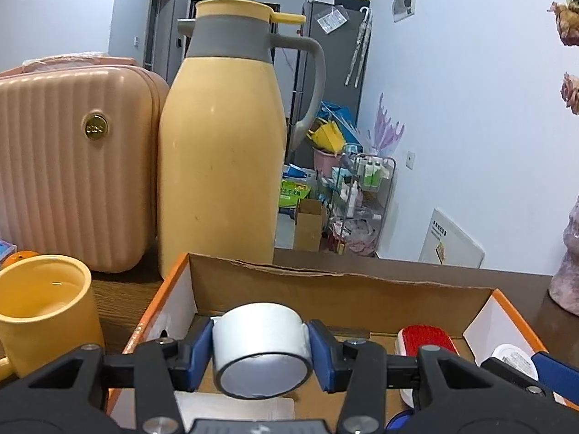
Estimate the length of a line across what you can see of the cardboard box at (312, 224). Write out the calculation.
True span ≈ 16.8 cm
Edges: (295, 223), (323, 226)
Span in pixels = √((323 - 295)² + (226 - 223)²) = 28 px
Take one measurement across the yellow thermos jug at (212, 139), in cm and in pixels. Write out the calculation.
True span ≈ 12.9 cm
Edges: (159, 129), (284, 154)
Span in pixels = √((284 - 159)² + (154 - 129)²) = 127 px
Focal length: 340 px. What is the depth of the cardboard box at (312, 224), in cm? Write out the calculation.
Distance = focal length · true span / span in pixels = 340 · 16.8 / 28 = 204.0 cm
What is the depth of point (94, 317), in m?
0.242
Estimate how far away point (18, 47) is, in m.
1.925
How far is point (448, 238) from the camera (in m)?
1.201
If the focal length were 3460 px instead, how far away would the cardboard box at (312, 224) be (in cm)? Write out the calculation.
Distance = focal length · true span / span in pixels = 3460 · 16.8 / 28 = 2076.0 cm
